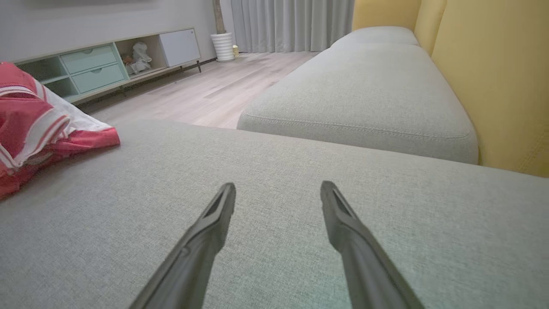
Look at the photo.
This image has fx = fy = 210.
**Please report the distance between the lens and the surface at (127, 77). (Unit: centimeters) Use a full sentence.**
From the viewpoint of this photo, the surface at (127, 77) is 192.9 cm away.

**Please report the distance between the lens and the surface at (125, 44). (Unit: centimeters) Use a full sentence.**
From the viewpoint of this photo, the surface at (125, 44) is 212.1 cm away.

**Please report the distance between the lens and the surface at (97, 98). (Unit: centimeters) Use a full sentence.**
From the viewpoint of this photo, the surface at (97, 98) is 206.6 cm away.

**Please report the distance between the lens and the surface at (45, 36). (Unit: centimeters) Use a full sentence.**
From the viewpoint of this photo, the surface at (45, 36) is 158.7 cm away.

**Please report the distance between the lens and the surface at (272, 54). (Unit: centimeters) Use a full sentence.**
From the viewpoint of this photo, the surface at (272, 54) is 345.4 cm away.

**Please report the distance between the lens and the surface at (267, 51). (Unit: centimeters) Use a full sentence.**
From the viewpoint of this photo, the surface at (267, 51) is 366.9 cm away.

